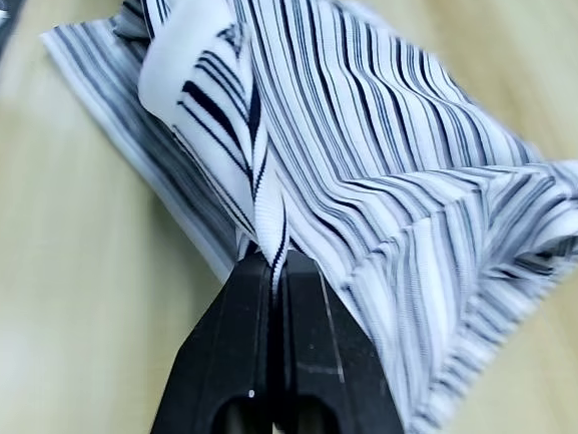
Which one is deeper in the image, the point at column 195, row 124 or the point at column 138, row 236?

the point at column 138, row 236

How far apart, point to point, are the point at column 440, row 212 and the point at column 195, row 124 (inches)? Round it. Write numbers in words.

five inches

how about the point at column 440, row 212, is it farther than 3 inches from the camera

yes

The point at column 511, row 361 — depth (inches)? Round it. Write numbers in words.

six inches

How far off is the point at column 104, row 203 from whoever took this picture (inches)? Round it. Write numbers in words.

seven inches

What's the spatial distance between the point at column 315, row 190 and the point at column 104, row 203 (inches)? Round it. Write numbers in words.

five inches

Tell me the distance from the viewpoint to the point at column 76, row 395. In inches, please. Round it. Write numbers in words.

five inches

